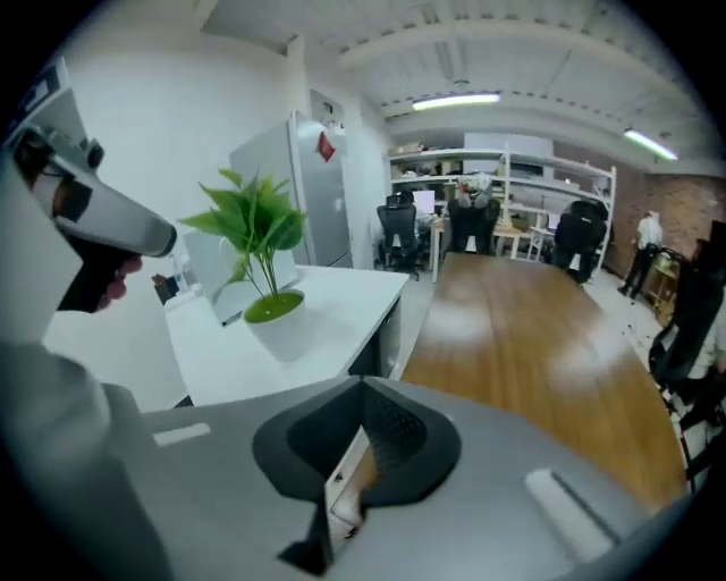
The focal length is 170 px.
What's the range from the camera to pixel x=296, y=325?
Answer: Approximately 25.1 cm.
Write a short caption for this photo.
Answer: A fisheye view of a bright workspace from a gripper's camera.
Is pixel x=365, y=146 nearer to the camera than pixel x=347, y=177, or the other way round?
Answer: Pixel x=347, y=177.
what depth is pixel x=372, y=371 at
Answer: Approximately 89.0 cm.
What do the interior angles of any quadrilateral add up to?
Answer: 360 degrees
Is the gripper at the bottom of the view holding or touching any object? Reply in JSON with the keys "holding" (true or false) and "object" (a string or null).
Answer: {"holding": false, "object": null}
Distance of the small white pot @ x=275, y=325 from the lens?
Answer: Approximately 22.1 cm.
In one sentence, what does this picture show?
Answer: A wide-angle view of an office or workshop shows a potted green plant on a white counter beside a long wooden table, with black chairs, desks and shelves in the background.
